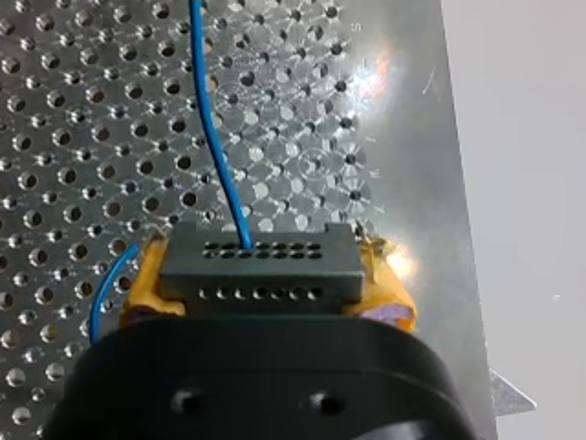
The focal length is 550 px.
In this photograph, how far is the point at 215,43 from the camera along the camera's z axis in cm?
29.4

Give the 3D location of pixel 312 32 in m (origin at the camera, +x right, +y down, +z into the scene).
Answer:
(0.010, -0.103, 0.303)

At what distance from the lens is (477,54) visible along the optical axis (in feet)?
1.06

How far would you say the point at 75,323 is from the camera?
0.28 metres

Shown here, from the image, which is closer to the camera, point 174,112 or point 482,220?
point 174,112

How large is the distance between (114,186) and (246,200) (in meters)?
0.07

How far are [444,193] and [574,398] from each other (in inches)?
5.93

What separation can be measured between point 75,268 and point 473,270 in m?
0.22

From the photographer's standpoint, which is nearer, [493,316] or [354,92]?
[354,92]

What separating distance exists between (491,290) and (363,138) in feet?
0.38

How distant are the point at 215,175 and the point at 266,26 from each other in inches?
3.34

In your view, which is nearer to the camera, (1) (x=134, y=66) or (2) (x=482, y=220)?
(1) (x=134, y=66)

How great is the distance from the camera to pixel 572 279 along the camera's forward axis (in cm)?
33.4

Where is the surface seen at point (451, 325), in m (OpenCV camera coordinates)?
(0.088, 0.059, 0.311)

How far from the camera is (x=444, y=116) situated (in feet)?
1.02

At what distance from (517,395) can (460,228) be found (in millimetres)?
108

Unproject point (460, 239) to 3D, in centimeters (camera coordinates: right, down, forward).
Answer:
(9.3, 1.1, 31.3)

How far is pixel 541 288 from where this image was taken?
1.089 feet

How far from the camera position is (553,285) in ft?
1.09

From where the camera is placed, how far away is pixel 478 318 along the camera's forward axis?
0.31 m

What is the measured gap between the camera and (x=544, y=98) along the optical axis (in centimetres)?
32.9
